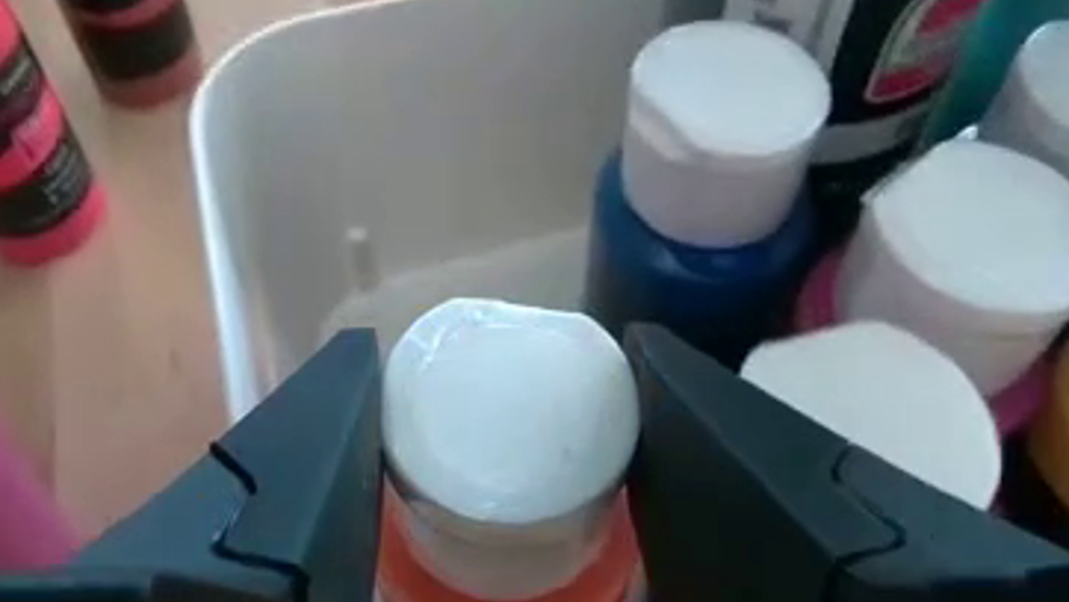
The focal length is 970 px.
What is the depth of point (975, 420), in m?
0.098
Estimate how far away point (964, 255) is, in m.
0.113
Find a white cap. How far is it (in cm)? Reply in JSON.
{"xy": [724, 116], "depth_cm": 12.8}
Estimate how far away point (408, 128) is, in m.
0.205
